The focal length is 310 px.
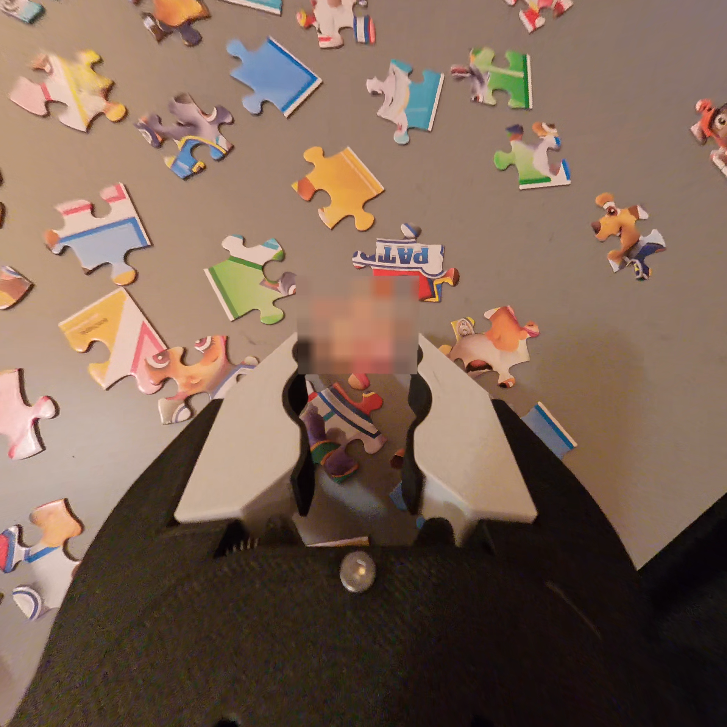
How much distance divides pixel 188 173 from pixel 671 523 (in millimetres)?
317

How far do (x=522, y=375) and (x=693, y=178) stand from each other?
0.173 metres

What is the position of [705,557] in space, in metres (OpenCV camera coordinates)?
(0.202, 0.114, 0.180)

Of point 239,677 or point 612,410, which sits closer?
point 239,677

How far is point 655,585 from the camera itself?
0.602 ft

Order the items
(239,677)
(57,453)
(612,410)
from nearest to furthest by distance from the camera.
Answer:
(239,677) < (57,453) < (612,410)

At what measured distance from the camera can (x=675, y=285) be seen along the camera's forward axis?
0.596 ft

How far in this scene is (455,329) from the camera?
0.542ft

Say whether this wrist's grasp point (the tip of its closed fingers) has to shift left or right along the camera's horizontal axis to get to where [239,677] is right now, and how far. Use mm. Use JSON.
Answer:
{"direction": "left", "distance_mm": 16}

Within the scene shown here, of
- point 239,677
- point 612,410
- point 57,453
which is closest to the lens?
point 239,677

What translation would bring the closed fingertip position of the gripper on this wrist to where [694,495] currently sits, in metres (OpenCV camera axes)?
(0.183, 0.087, 0.016)

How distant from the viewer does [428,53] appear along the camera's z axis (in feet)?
0.596

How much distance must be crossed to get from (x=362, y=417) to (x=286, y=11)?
0.772 ft

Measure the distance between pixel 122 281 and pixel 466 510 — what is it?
0.179 metres

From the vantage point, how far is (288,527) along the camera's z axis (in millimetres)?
66

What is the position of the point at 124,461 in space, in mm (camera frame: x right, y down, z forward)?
(-111, 46, 142)

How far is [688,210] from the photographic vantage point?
0.617 feet

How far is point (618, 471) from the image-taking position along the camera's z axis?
0.543 ft

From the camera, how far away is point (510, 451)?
7.6cm

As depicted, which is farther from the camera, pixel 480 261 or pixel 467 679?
pixel 480 261

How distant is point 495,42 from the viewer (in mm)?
187

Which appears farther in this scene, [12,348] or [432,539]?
[12,348]

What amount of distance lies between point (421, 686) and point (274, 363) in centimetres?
9.0

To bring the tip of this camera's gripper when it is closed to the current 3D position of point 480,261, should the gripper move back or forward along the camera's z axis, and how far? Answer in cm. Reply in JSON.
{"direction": "forward", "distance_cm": 1.9}

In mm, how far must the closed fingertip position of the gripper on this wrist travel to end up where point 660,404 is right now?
173

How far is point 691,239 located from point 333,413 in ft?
0.786

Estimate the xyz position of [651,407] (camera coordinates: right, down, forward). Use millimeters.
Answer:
(162, 25, 172)
